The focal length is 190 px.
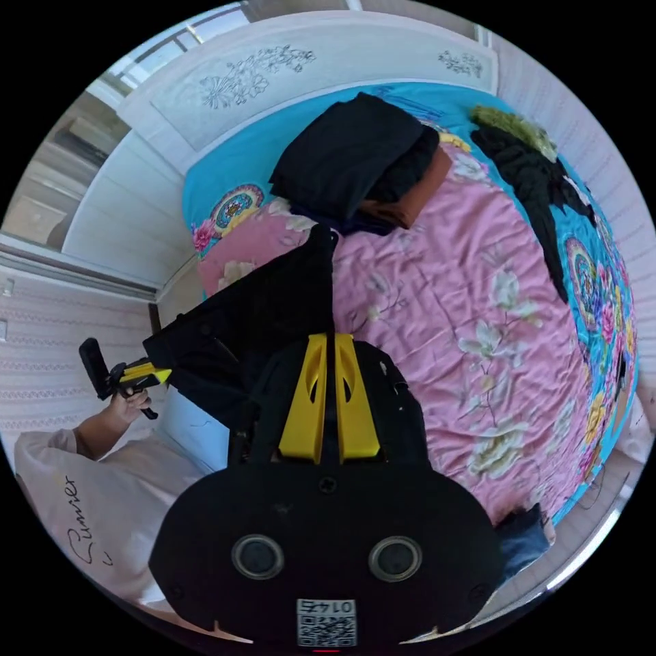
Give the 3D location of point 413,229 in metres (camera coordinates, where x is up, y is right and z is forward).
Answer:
(0.212, 0.165, 0.328)

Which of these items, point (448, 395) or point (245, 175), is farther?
point (245, 175)

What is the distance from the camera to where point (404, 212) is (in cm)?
28.4

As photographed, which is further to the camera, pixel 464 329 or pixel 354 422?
pixel 464 329

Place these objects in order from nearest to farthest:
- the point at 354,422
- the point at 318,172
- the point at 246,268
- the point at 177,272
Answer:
the point at 354,422 < the point at 318,172 < the point at 246,268 < the point at 177,272

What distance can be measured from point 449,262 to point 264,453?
40.4cm

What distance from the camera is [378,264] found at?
13.57 inches

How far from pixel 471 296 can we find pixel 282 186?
0.46 m

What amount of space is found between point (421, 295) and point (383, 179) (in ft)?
0.71

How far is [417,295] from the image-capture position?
1.069 ft

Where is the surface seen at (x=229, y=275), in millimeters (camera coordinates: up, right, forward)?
(145, -242, 411)

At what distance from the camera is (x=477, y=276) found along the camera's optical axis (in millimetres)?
302

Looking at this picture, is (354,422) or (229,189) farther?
(229,189)

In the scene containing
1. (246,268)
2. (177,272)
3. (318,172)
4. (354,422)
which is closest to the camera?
(354,422)

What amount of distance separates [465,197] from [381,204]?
233mm

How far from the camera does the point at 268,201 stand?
0.41 m

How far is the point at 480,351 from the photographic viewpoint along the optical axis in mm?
302

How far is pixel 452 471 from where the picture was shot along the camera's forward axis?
29.2 centimetres

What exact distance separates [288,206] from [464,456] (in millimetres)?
676

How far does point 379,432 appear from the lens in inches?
2.51

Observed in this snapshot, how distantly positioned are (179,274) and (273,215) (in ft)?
3.80

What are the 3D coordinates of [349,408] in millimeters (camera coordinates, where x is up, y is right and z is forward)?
(-29, 8, 73)

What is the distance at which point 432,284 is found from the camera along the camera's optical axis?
32.0 cm
